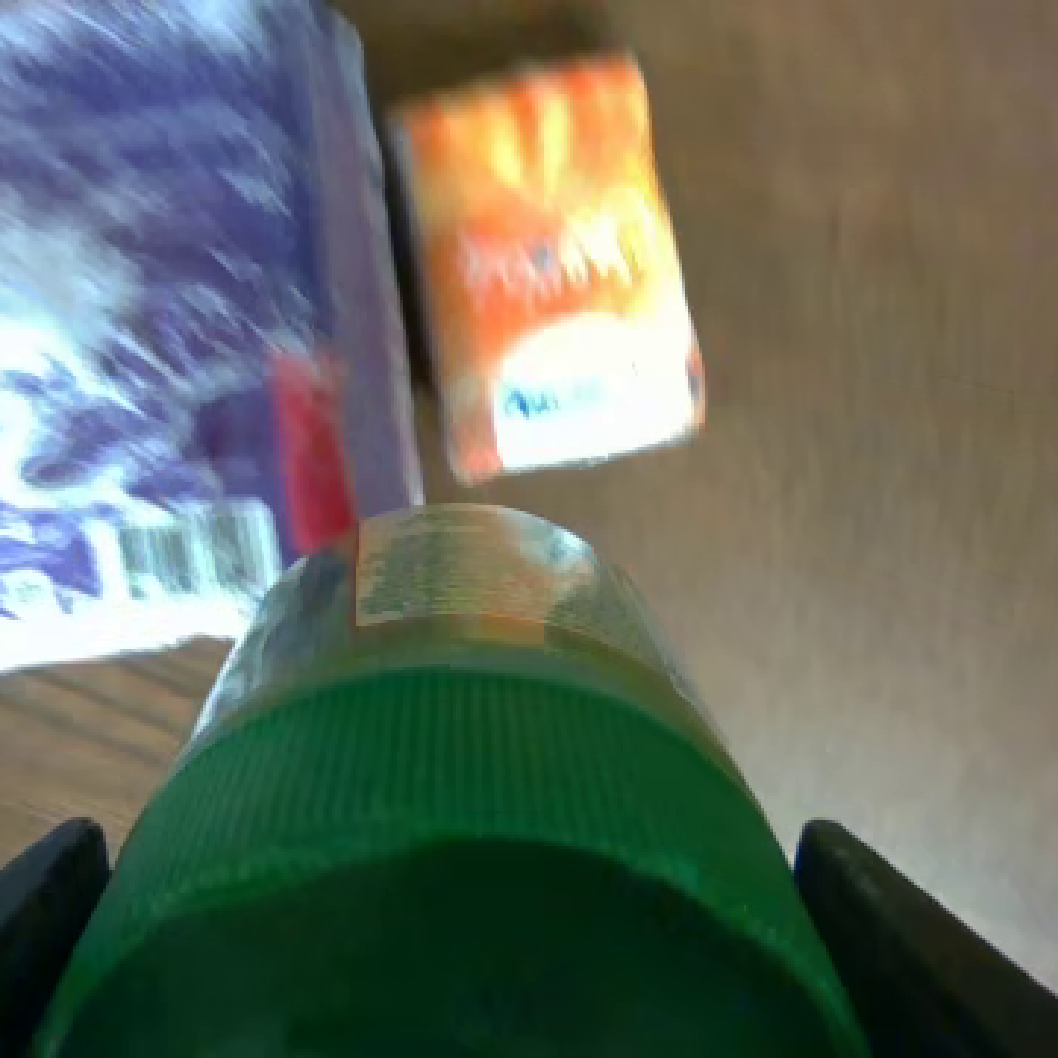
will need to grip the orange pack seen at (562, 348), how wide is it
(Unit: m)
Around 0.052 m, I'd say.

